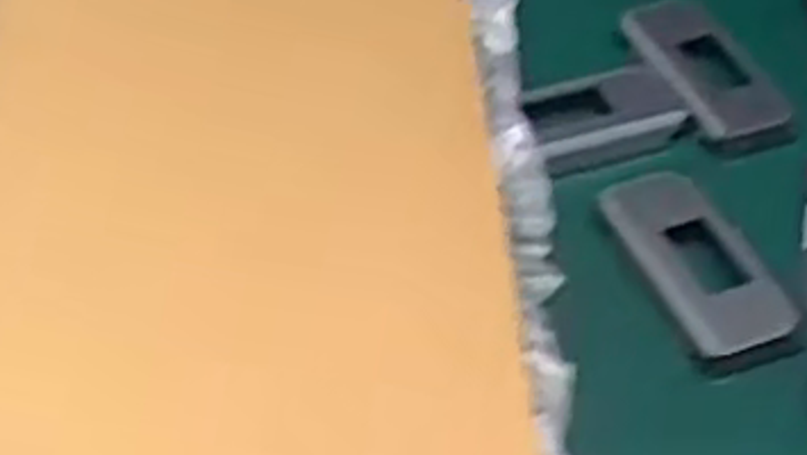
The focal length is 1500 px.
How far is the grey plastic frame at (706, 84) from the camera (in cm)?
51.3
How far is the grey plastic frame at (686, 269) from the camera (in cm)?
44.8
